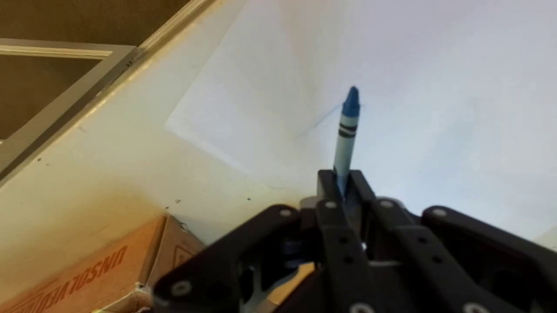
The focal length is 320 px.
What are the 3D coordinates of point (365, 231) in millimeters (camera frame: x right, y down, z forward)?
(35, 31, 133)

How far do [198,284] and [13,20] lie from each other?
1466 millimetres

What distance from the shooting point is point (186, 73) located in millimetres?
158

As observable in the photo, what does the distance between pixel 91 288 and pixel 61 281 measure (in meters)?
0.049

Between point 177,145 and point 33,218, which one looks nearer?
point 177,145

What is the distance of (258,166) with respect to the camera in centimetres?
19.3

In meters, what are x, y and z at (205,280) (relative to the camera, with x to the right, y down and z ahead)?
(-0.020, 0.033, 0.087)

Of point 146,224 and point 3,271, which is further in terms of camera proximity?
point 3,271

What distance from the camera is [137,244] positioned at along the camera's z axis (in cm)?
19.8

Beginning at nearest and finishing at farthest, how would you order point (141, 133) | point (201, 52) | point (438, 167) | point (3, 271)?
point (201, 52) < point (141, 133) < point (438, 167) < point (3, 271)

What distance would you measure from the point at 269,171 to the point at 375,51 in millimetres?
89

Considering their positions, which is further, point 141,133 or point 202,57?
point 141,133

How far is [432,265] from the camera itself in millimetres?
86

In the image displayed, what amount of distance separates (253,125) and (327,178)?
51mm

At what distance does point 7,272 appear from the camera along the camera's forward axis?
23.6 centimetres

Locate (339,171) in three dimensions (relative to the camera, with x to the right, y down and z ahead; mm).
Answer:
(29, 7, 161)

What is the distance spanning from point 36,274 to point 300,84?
0.242 m

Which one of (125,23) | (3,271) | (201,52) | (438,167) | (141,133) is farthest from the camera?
(125,23)

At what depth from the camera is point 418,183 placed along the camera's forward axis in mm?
211

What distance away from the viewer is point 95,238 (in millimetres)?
220

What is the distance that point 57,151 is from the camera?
179 mm

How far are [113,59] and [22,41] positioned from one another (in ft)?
1.360

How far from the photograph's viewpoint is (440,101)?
17.6 centimetres
